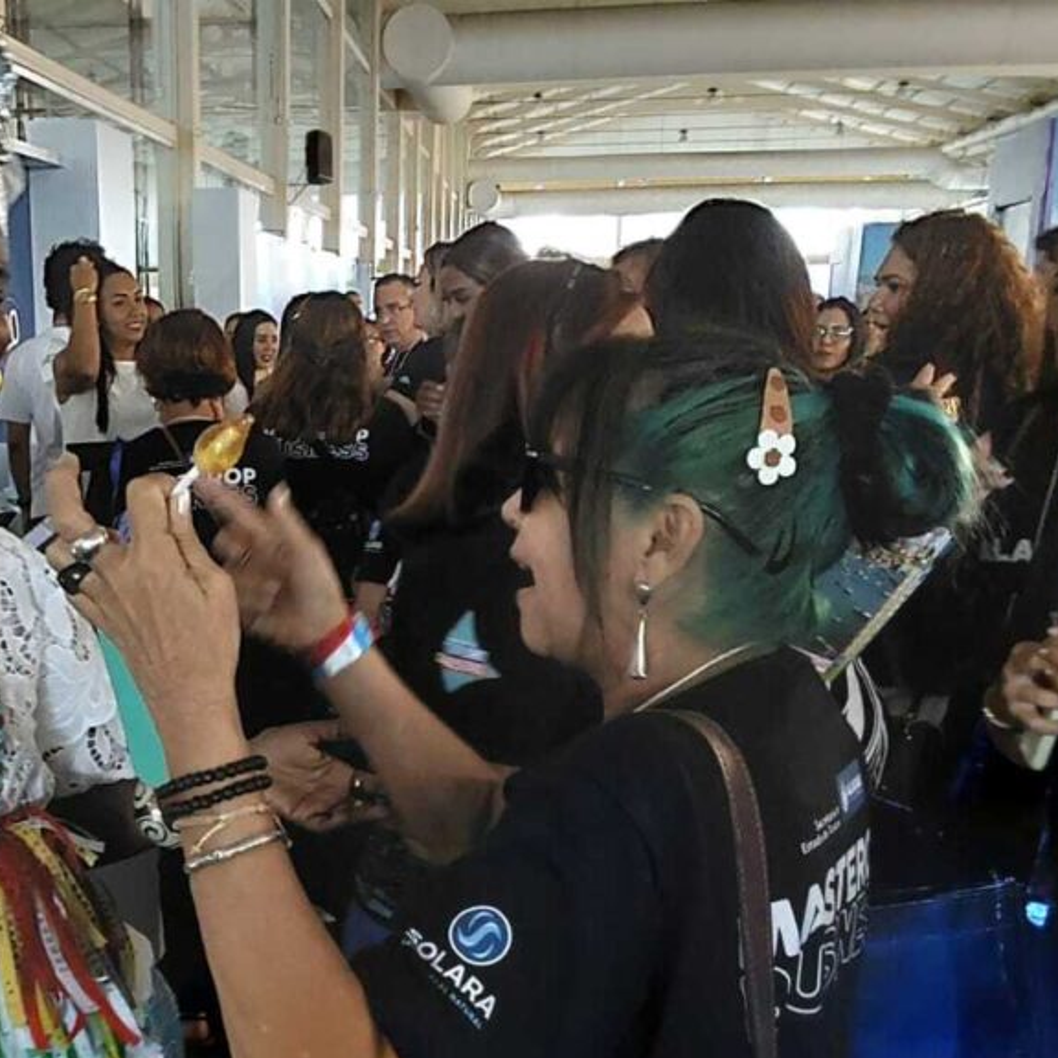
### What's the distance to the gold hair clip at <774, 434> from the camera position, in meters? Answer in JSON.
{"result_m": 1.091}

### please estimate depth for the black sunglasses at <553, 480>
I need it in meters. Answer in JSON.
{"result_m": 1.180}

### depth from camera for the spot at <1014, 792>
I need it in meters. Answer in JSON.
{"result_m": 1.756}

### Say which is more distant from the camera: the spot at <717, 741> or the spot at <948, 820>. Answer in JSON.
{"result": "spot at <948, 820>"}

### How much distance separates the camera from the spot at <680, 548>, in meters? Answer in JSON.
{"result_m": 1.114}

### How far apart, point to point, are the gold hair clip at <774, 434> and the black sunglasses at <553, 480>, in meters? Answer in JSON.
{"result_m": 0.146}

### How far apart are the spot at <1014, 792> and the spot at <717, 741> in real space, point to point, in meters? Answer in JSON.
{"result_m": 0.842}

